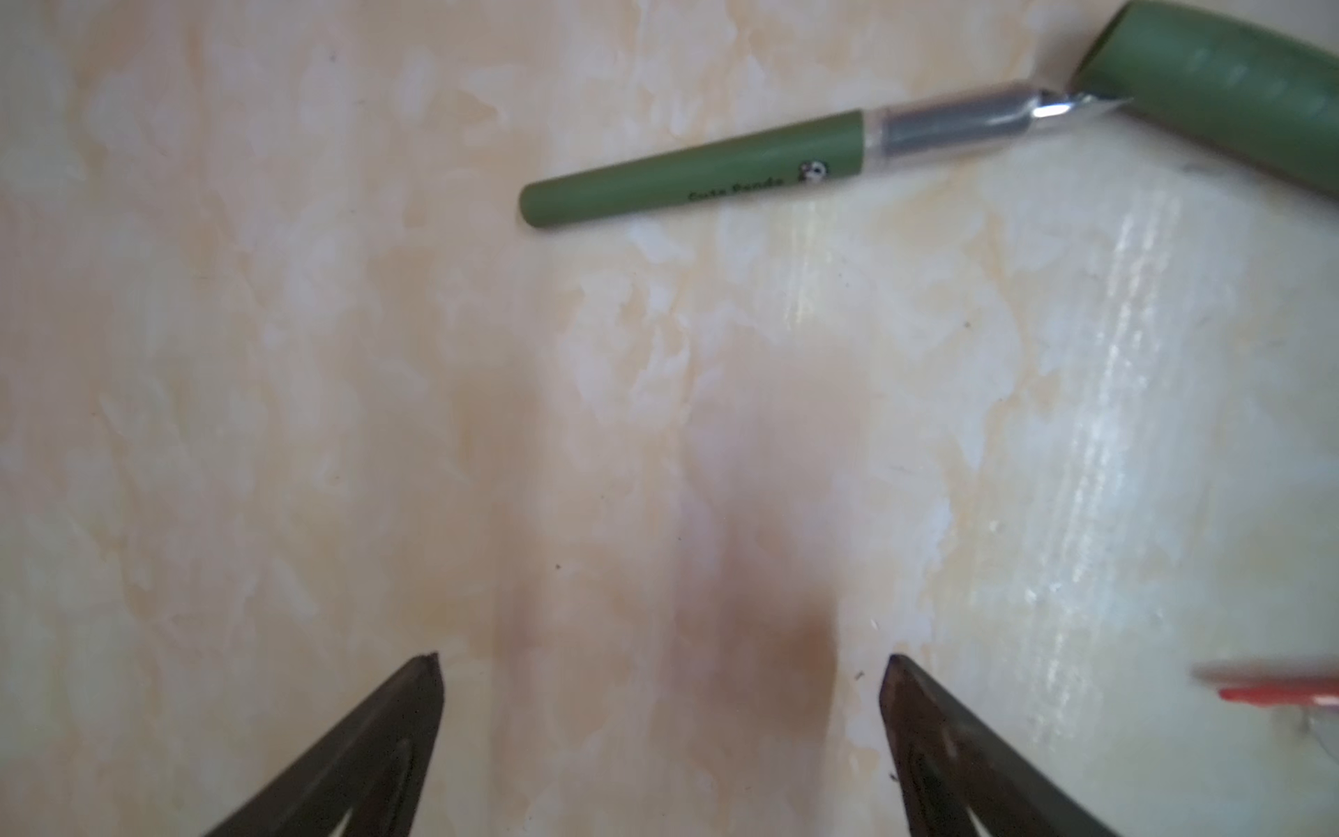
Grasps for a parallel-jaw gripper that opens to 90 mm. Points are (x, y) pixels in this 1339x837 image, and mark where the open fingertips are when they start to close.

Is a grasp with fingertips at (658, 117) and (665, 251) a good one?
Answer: Yes

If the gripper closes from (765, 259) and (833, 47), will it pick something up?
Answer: Yes

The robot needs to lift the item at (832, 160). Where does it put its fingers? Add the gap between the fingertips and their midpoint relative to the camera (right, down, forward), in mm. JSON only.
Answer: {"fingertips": [[736, 91], [745, 249]], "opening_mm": 33, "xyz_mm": [19, -52, 109]}

